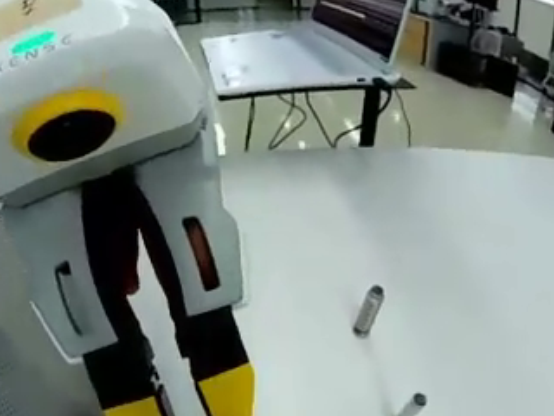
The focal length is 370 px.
[request] Find the depth of point <341, 276>. Measure in mm.
[reply] 381 mm
[request] Now determine: point <471, 318> or point <244, 193>, which is farther from the camera?
[reply] point <244, 193>
[request] Guess how far point <70, 103> is from the lens. Measure in mm.
[reply] 68 mm
[request] Out of point <2, 39> and point <227, 71>, which one is the farther away?
[reply] point <227, 71>
[request] Camera-to-point <269, 13> range? Measure in mm.
[reply] 5336 mm
